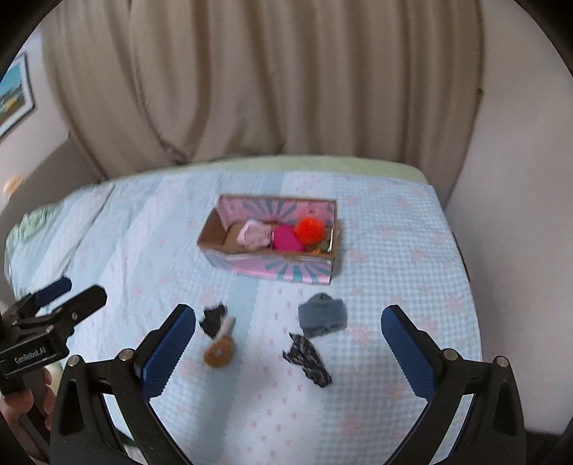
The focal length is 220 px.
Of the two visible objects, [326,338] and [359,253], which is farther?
[359,253]

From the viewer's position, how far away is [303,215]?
0.570 m

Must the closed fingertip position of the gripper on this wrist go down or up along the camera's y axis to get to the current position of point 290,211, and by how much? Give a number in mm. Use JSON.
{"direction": "up", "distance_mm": 114}

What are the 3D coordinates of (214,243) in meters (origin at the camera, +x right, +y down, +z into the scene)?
(-0.189, 0.006, 0.550)

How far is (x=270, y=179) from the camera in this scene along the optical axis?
762 millimetres

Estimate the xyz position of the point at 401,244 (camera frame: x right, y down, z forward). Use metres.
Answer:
(0.304, 0.009, 0.533)

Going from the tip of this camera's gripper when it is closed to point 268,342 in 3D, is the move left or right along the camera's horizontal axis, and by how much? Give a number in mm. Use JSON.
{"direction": "left", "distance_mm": 42}

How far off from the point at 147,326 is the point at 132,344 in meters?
0.070

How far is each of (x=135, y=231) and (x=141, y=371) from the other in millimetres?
821

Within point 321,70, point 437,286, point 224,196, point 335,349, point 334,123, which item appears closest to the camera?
point 335,349

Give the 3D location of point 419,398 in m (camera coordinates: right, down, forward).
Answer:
(0.260, 0.311, 0.292)

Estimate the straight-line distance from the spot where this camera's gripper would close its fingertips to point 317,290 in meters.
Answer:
0.374

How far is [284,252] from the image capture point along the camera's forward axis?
443mm

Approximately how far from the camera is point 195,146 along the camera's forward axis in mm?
873

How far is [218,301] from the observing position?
1.630 ft

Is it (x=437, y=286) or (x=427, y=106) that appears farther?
(x=427, y=106)

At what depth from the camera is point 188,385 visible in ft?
1.185

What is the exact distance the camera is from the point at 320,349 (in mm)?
403

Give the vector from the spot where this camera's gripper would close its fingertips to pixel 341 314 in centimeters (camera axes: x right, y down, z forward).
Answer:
(10.0, 10.2, 26.3)

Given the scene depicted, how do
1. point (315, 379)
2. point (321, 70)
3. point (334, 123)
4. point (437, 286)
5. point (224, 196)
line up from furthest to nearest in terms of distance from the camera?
point (334, 123)
point (321, 70)
point (224, 196)
point (437, 286)
point (315, 379)

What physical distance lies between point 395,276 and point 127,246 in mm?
852

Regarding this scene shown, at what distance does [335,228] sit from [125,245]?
71.3 centimetres

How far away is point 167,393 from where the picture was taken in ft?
1.129

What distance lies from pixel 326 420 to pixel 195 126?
1062 millimetres

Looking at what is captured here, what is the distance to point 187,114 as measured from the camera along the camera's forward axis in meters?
0.735

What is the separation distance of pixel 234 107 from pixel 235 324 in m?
0.774

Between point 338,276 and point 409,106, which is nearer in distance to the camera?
point 338,276
